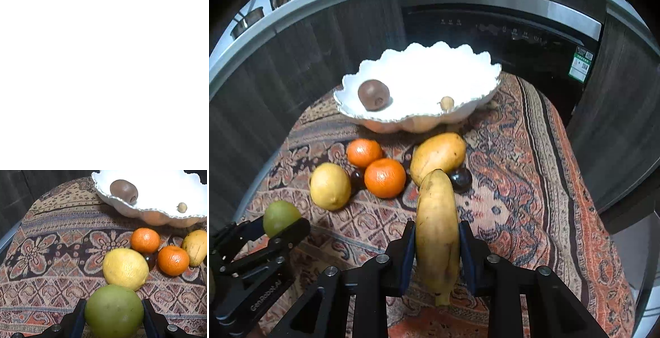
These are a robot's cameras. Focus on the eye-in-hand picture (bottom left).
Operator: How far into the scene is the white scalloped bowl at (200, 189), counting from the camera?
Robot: 25.7 centimeters.
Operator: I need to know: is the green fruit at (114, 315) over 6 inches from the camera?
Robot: No.
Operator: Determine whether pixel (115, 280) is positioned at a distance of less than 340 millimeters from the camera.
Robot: Yes.
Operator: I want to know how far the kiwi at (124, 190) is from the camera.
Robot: 25.4 centimeters.
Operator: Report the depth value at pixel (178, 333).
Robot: 6.0 centimeters.
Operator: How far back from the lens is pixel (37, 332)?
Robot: 15.4 centimeters.
